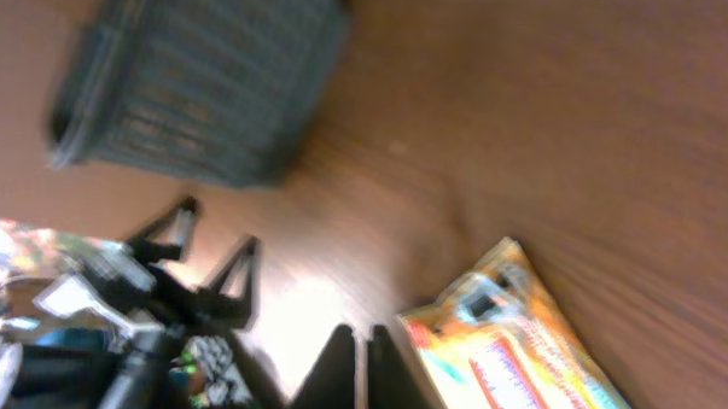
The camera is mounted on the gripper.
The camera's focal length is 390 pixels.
Which one's nearer, the surface at (675, 368) or the surface at (117, 370)?
Answer:
the surface at (675, 368)
Tell me which of the surface at (144, 243) and the surface at (181, 274) sits nearer to the lens.
Answer:
the surface at (144, 243)
Check if the surface at (533, 250) is closer to camera than the surface at (58, 229).
Answer:
yes
I need the actual distance from the surface at (181, 274) to the surface at (144, 243), not the on-screen one.
Answer:
42.4 centimeters
please estimate depth for the surface at (414, 286)
Answer:
41.7 centimeters
How much distance lies between the surface at (117, 370) and the surface at (58, 229), point to point?
Answer:
59.7 centimeters
